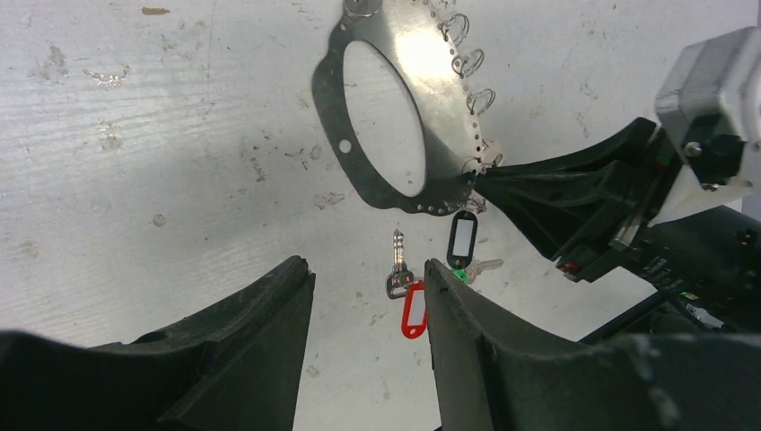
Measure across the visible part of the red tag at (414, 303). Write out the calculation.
Physical size: about 4.6 cm
Endpoints: (414, 284), (414, 338)
Size in the image = 338 - 284 = 54 px
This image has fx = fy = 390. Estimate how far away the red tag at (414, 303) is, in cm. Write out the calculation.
Distance = focal length * physical size / size in the image = 390 * 4.6 / 54 = 33.2 cm
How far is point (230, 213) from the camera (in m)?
0.233
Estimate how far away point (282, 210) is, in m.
0.248
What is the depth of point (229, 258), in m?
0.237
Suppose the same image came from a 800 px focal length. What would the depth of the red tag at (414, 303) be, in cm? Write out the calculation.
Distance = focal length * physical size / size in the image = 800 * 4.6 / 54 = 68.1 cm
